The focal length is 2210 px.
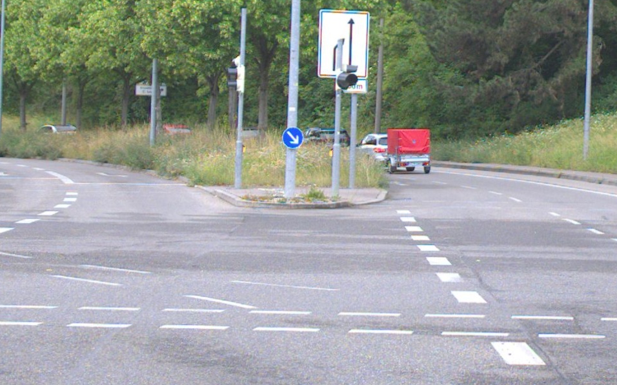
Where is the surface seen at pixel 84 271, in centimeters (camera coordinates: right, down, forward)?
(-236, 82, 2342)

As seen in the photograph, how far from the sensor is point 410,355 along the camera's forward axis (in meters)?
14.7

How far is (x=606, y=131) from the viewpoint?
260 ft

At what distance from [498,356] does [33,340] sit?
3.22 m

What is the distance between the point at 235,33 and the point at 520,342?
4644 centimetres

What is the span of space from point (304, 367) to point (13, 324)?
3.63 meters

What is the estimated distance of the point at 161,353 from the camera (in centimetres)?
1455

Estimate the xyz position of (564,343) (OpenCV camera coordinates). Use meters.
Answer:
(1.83, 1.07, 15.77)

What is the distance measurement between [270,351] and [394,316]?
3.23 metres

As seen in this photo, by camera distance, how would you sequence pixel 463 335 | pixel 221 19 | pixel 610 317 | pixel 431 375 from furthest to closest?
1. pixel 221 19
2. pixel 610 317
3. pixel 463 335
4. pixel 431 375

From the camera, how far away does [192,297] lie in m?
19.6

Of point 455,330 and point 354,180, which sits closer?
point 455,330

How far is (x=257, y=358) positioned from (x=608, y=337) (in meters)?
3.16

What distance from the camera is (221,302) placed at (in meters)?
18.9

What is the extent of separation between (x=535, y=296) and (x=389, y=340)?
487 cm

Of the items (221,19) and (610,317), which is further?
(221,19)

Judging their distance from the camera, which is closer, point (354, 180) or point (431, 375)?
point (431, 375)

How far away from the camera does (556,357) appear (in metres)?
14.6

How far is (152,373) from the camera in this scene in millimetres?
13289

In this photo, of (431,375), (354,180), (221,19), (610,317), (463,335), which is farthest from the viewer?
(221,19)

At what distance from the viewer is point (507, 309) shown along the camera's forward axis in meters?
18.5

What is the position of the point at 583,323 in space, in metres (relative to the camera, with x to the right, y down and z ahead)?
(2.16, 1.02, 17.34)

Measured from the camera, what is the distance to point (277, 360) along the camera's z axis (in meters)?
14.2
